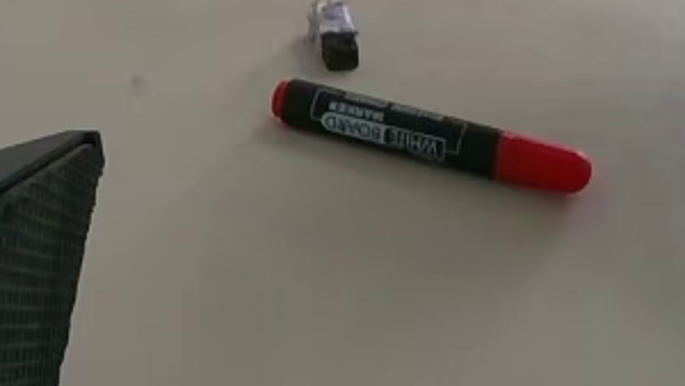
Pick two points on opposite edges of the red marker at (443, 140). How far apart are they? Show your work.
Physical size: about 12.2 cm
Opposite edges: (272, 97), (591, 178)
Apparent size = sqrt((591 - 272)^2 + (178 - 97)^2) = 329 px
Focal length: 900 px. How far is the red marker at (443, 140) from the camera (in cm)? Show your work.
Depth = focal length * physical size / apparent size = 900 * 12.2 / 329 = 33.4 cm
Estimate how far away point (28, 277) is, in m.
0.08
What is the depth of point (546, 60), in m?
0.40
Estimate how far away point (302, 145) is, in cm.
34.2
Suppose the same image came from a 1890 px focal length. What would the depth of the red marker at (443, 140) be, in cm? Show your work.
Depth = focal length * physical size / apparent size = 1890 * 12.2 / 329 = 70.1 cm
